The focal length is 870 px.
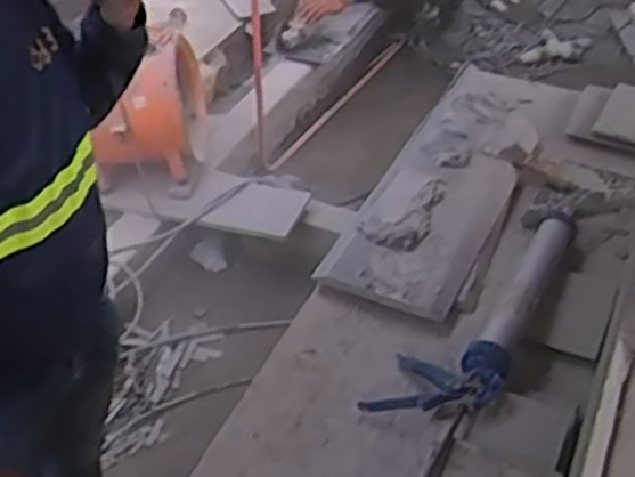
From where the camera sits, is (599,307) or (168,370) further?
(168,370)

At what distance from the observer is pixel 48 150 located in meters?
1.05

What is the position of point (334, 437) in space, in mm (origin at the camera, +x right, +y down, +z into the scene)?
(24, 274, 1193)

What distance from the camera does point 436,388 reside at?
118.4 cm

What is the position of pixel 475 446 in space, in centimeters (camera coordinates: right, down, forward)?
(19.7, 25.8, 107.0)

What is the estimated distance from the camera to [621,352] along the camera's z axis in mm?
721

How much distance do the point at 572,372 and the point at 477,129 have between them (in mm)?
644

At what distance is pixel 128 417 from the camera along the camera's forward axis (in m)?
2.21

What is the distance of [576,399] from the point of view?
3.838 ft

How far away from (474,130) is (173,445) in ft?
3.64

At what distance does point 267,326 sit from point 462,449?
1.42 meters

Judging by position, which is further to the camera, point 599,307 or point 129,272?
point 129,272

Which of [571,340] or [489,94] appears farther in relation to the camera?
[489,94]

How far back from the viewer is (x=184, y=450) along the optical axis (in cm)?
217.6

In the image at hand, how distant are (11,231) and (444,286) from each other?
0.67 meters

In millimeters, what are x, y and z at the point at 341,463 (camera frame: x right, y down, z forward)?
(31, 296, 1137)

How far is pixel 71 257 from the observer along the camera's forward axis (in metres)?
1.13

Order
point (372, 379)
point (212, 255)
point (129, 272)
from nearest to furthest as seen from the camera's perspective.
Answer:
point (372, 379), point (129, 272), point (212, 255)

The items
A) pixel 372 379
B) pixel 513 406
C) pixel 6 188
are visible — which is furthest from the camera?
pixel 372 379

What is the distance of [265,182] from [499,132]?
43.68 inches

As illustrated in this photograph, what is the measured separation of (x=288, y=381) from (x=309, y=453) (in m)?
0.14

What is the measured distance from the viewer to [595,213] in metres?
1.51

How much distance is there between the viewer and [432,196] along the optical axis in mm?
1533
